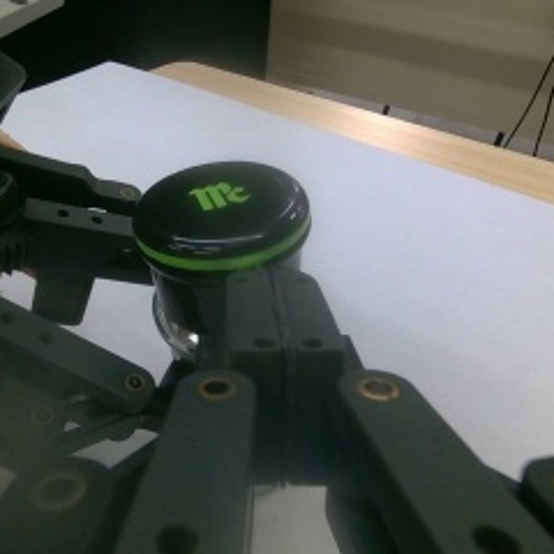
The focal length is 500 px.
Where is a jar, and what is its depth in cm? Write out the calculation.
Position in the image: (222, 213)
Edges: (155, 286), (286, 173)
Apparent span = √((286 − 155)² + (286 − 173)²) = 173 px
Actual span ≈ 4.3 cm
Distance from the camera = focal length × actual span ÷ apparent span = 500 × 4.3 ÷ 173 = 12.4 cm
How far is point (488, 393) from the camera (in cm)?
20.1
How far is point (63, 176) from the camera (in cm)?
15.4
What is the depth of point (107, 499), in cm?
6.2
